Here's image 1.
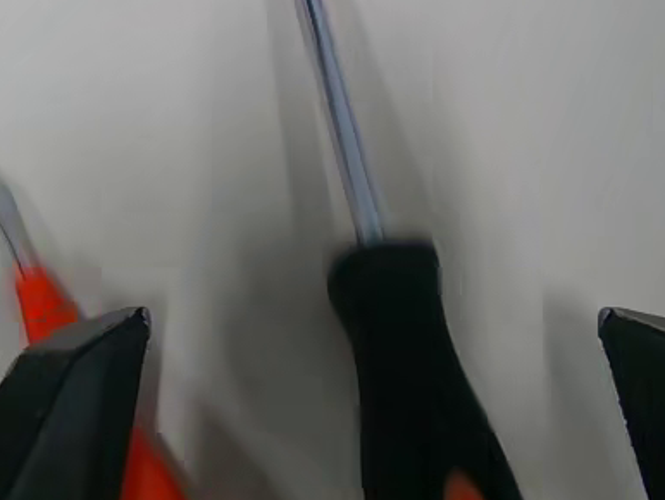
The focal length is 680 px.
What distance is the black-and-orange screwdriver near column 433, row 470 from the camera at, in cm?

9.1 cm

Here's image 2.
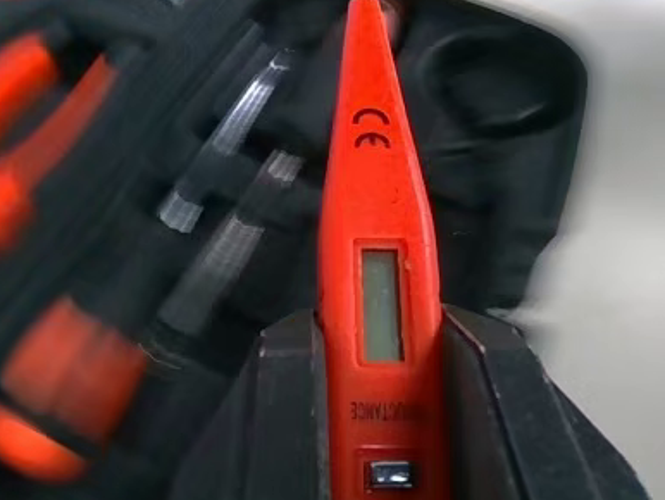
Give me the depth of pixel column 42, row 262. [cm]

18.4 cm

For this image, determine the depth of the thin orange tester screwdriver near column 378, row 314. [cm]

8.8 cm

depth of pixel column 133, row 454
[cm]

16.3 cm

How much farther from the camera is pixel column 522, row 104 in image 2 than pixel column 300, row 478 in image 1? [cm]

14.4 cm

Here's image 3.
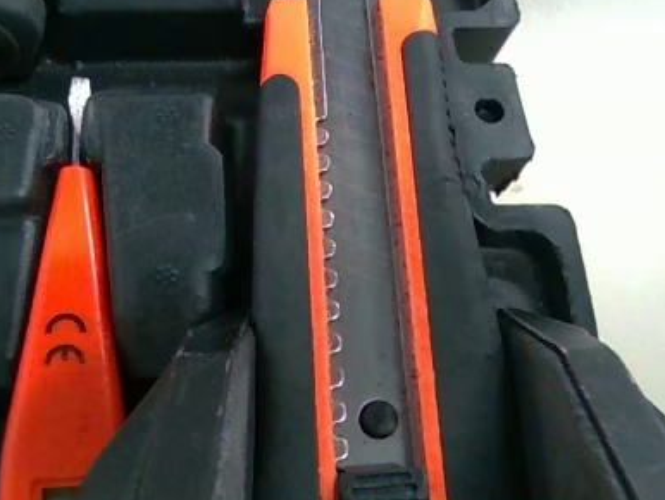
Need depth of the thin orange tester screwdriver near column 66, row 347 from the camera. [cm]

8.9 cm

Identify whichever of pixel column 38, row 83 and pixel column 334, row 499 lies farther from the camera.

Pixel column 38, row 83

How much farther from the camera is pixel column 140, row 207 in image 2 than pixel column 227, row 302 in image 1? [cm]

8.5 cm

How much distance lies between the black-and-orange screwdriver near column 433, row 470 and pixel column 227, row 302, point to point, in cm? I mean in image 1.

4.5 cm

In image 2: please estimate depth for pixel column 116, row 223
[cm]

19.4 cm

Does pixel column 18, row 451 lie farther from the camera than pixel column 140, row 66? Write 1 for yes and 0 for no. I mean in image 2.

0

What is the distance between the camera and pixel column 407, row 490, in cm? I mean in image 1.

9.1 cm

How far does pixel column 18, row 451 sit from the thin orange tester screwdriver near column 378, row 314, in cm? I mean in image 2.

11.3 cm

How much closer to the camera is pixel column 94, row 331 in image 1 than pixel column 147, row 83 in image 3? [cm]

3.5 cm

